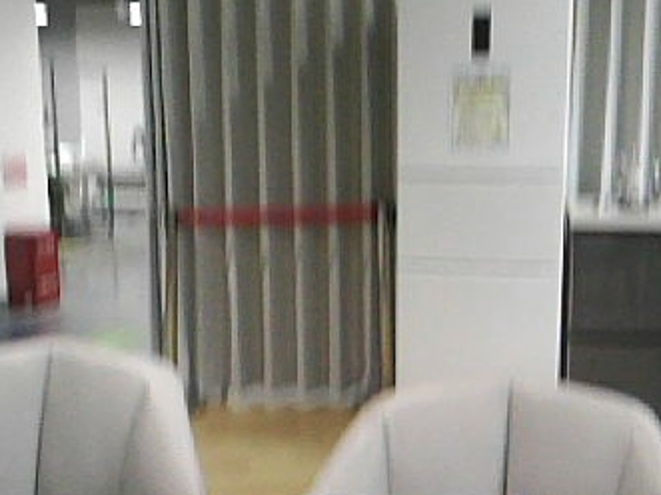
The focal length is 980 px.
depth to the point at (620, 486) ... 1.05 m
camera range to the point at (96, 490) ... 1.27 m
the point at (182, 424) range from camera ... 1.26 m
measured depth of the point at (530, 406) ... 1.12 m
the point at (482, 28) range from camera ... 3.06 m
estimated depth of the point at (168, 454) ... 1.22 m
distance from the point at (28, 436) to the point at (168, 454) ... 0.22 m
